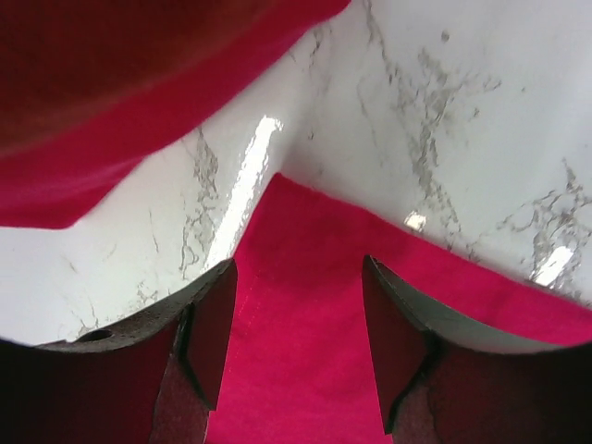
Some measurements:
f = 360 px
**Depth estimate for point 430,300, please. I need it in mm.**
98 mm

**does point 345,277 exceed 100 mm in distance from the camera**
Yes

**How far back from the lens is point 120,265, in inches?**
7.2 in

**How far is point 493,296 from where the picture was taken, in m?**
0.162 m

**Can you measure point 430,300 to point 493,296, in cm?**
8.2 cm

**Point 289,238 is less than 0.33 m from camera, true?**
Yes

